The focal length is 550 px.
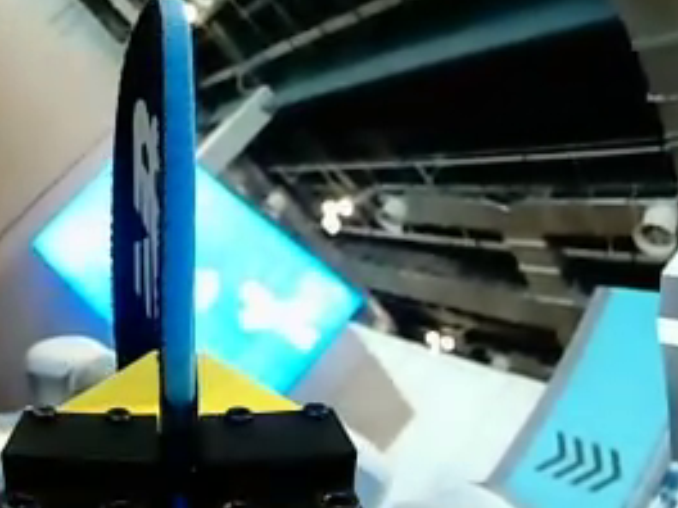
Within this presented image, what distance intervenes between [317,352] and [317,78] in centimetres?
683.7

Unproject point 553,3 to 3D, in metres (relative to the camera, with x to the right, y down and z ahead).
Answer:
(2.639, -2.631, 5.462)

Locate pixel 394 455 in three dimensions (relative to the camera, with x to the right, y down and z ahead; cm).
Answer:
(37.9, 118.4, 306.6)

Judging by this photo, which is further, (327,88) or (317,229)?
(317,229)

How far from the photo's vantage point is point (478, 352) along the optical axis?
954.8 centimetres

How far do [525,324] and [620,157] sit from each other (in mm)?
3396

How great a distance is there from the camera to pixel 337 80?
781.1 centimetres

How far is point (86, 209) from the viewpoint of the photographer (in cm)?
182.7

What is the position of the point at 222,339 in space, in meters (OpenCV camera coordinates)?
(-0.384, 0.297, 1.810)

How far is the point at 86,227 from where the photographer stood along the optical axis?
1812mm

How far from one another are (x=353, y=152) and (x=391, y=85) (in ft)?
5.51

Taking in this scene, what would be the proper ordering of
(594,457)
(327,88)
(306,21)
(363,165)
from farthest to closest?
(363,165), (327,88), (306,21), (594,457)

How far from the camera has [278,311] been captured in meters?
1.87

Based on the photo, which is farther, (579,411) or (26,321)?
(579,411)

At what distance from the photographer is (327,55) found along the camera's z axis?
24.986ft

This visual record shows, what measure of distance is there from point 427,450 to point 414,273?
6.82 meters

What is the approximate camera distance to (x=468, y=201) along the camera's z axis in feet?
27.25

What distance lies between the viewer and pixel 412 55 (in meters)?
6.95

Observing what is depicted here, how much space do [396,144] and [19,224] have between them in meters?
6.98

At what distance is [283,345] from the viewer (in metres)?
1.85

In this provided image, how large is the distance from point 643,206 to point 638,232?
1.319 feet

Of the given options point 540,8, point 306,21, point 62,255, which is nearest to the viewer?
point 62,255

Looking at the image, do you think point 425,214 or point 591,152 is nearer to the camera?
point 591,152
